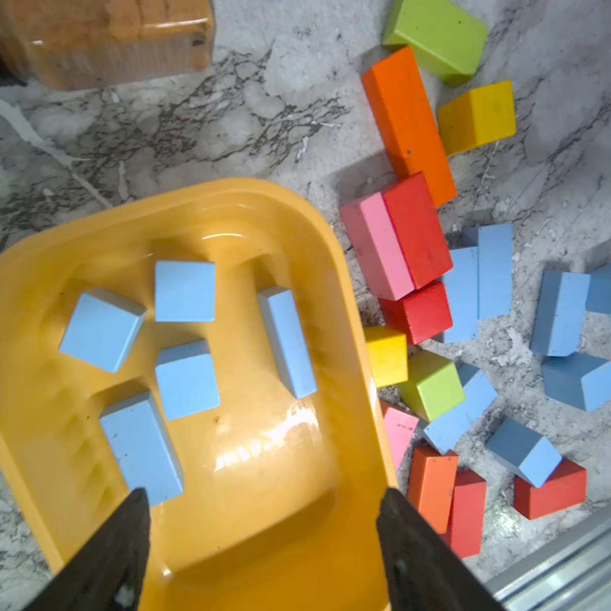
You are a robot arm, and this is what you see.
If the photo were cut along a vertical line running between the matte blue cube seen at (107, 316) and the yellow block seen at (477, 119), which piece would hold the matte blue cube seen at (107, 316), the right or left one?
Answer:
Left
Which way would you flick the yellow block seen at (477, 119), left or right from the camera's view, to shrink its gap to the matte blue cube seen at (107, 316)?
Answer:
Left
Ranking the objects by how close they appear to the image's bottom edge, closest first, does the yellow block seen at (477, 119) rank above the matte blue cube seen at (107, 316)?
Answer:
No
